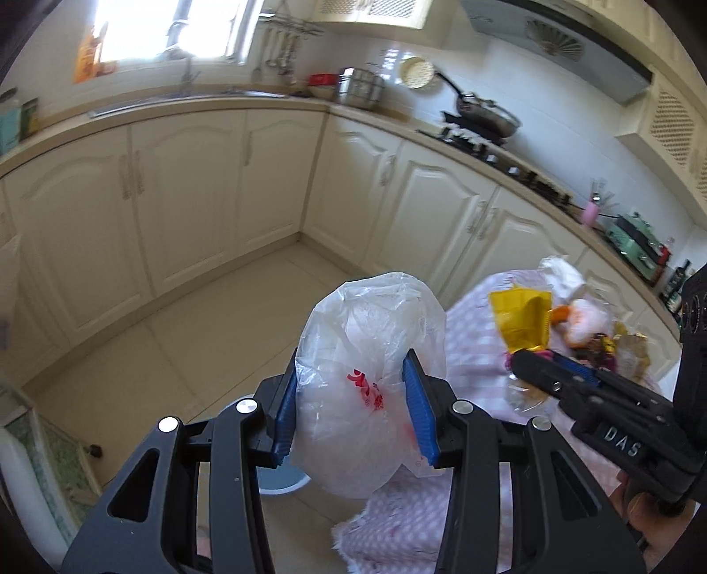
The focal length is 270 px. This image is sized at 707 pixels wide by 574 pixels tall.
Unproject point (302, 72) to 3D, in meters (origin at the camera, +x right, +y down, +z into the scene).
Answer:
(-0.323, -1.369, 1.323)

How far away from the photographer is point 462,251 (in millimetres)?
1014

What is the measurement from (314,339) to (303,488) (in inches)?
30.85

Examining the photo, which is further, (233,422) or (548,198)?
(548,198)

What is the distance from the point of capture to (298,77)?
1.330 meters

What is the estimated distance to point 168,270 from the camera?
2.848 ft

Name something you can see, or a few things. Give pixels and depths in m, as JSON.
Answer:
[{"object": "tiled floor", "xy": [212, 318], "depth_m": 0.986}, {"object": "cabinets", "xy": [186, 194], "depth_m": 0.763}]

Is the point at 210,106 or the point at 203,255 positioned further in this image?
the point at 203,255

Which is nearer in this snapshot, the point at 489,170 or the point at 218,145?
the point at 218,145

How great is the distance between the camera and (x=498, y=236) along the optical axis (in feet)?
2.957

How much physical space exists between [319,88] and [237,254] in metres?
1.150

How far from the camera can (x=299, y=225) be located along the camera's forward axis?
144.3 cm

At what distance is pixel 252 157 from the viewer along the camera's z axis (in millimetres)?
907

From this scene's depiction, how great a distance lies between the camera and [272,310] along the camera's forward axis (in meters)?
1.111

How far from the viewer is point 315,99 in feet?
3.928

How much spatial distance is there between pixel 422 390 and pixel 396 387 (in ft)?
0.061

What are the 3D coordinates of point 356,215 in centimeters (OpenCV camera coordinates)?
(1.7, -33.0, 123.2)

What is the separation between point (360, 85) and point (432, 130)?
1.538 feet
